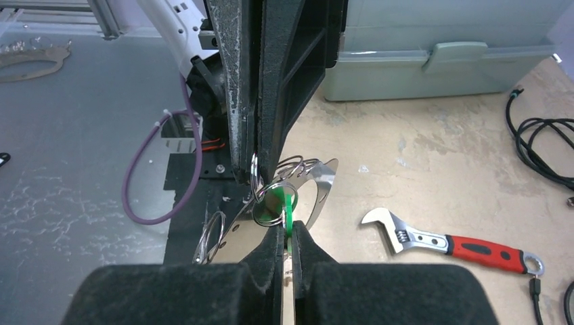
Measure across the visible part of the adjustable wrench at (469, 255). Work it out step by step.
Actual size ≈ 25.0 cm
Edges: (361, 222), (536, 276)
Size in pixels = √((536 - 361)² + (276 - 222)²) = 183 px
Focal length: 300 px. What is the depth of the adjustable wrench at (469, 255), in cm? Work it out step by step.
Distance = focal length · actual size / size in pixels = 300 · 25.0 / 183 = 41.0 cm
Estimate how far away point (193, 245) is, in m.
0.392
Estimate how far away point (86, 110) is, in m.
0.506
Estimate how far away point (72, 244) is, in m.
0.382
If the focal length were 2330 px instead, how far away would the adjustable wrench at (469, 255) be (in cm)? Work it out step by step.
Distance = focal length · actual size / size in pixels = 2330 · 25.0 / 183 = 318.3 cm
